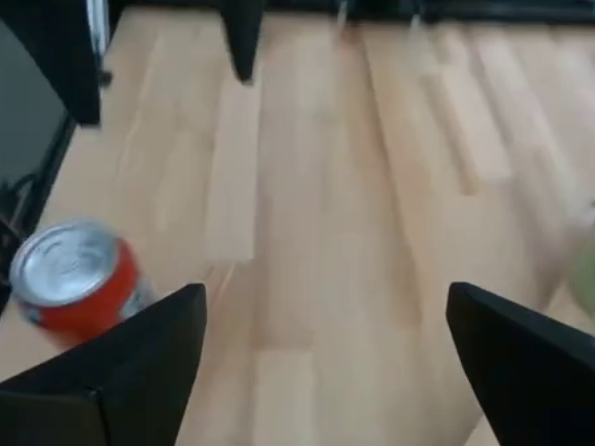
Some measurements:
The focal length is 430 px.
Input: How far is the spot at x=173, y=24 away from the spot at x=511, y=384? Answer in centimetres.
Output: 63.2 centimetres.
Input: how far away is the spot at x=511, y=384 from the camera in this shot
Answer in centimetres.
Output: 8.1 centimetres.
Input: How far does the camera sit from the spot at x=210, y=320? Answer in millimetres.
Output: 338 millimetres.
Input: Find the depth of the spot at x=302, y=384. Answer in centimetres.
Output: 31.4 centimetres.
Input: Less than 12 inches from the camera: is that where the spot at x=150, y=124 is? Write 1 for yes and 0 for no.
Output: 0
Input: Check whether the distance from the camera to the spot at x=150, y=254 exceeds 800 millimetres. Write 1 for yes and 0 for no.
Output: 0
